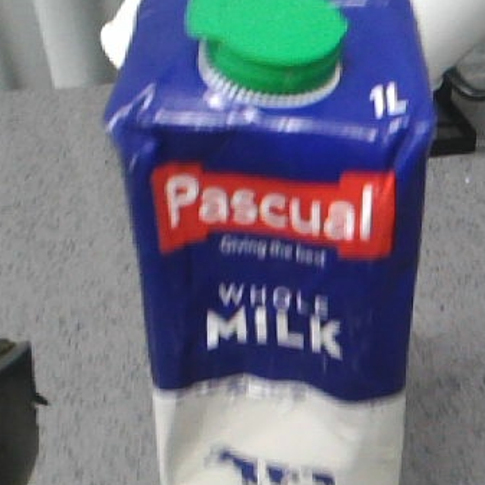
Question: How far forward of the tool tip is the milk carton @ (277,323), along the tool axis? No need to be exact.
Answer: 60 millimetres

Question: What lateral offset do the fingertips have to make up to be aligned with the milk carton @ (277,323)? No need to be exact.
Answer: Left 2 millimetres

